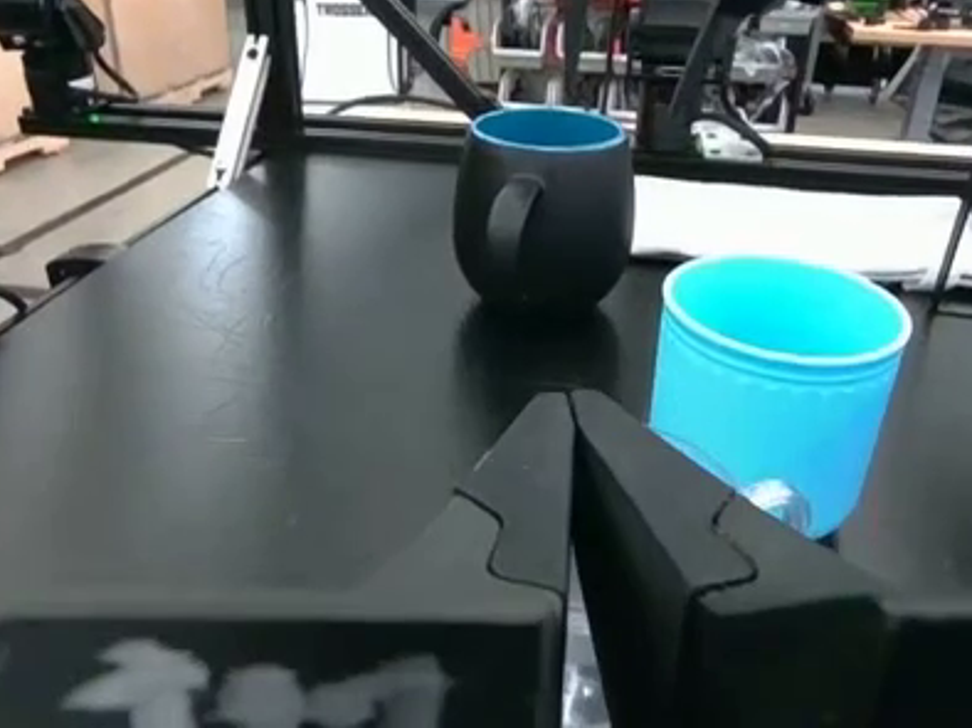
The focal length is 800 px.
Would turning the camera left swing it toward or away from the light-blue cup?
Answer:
away from
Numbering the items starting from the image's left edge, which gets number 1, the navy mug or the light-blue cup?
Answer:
the navy mug
